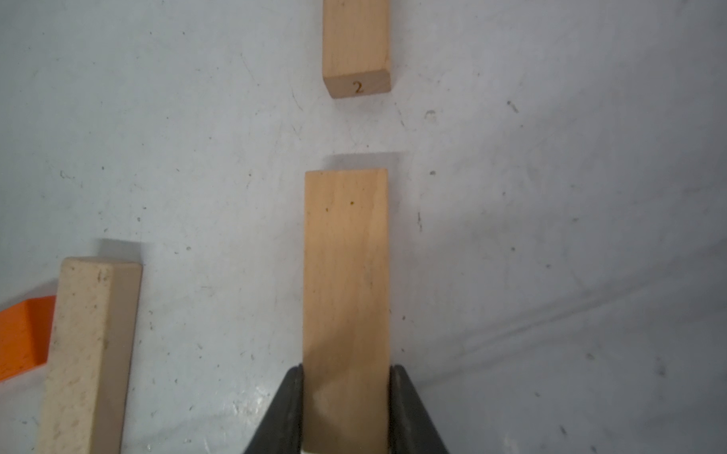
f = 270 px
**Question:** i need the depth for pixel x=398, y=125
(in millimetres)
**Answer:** 106 millimetres.

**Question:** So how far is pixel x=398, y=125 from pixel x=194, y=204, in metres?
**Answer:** 0.094 metres.

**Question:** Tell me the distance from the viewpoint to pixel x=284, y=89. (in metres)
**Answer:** 0.114 metres.

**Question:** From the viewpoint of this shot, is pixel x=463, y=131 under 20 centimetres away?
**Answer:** Yes.

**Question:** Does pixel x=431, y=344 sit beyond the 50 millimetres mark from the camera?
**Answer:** Yes.

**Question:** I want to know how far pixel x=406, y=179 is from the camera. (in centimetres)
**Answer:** 10.4 centimetres.

